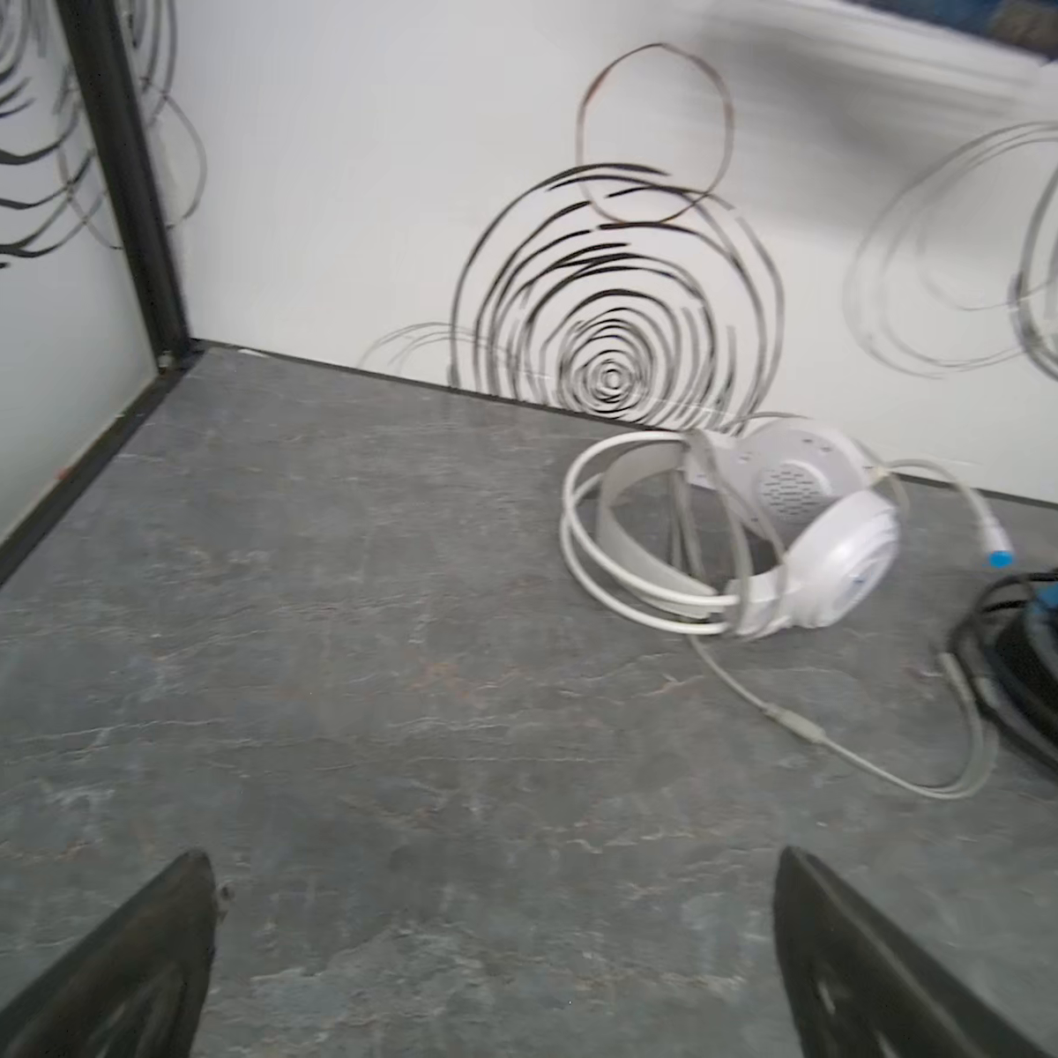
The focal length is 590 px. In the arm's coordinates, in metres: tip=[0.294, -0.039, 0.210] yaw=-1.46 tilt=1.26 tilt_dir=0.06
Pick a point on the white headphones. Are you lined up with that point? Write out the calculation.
White headphones: at (795, 479)
Where the gripper would land, going straight down: below the image
Gap right in the image: about 0.251 m
Gap up in the image: about 0.307 m
Image right, in the arm's axes = (cos(yaw), sin(yaw)) = (cos(-1.46), sin(-1.46)) = (0.111, -0.994)
Image up, in the arm's axes = (-sin(yaw), cos(yaw)) = (0.994, 0.111)
Move = gap right * image right + gap up * image up = 0.251 * (0.111, -0.994) + 0.307 * (0.994, 0.111) = (0.333, -0.215) m
Target = tip + move = (0.294, -0.039) + (0.333, -0.215) = (0.627, -0.254) m
Length of the move = sqrt(0.333^2 + (-0.215)^2) = 0.396 m
Lined up (within 0.02 m)? 0.396 >= 0.02, so no
